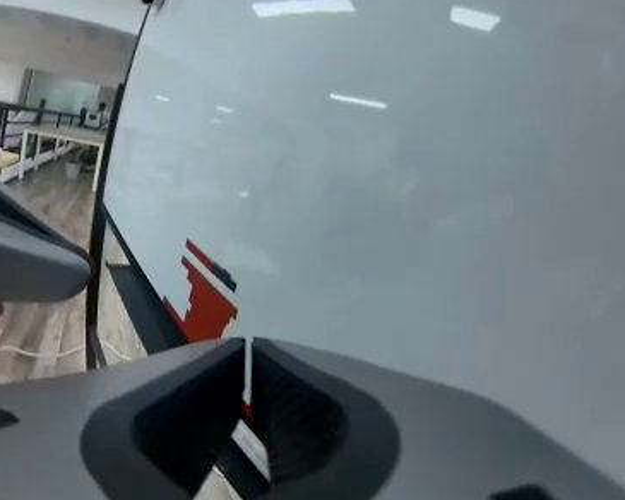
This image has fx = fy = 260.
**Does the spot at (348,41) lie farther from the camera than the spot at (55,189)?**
No.

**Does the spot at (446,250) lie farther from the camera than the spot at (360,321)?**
No.

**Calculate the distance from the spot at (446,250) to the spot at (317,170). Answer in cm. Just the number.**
8.9

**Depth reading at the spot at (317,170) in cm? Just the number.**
16.4

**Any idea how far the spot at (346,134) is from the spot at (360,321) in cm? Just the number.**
11.1

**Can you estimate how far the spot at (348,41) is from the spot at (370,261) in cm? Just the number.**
14.2

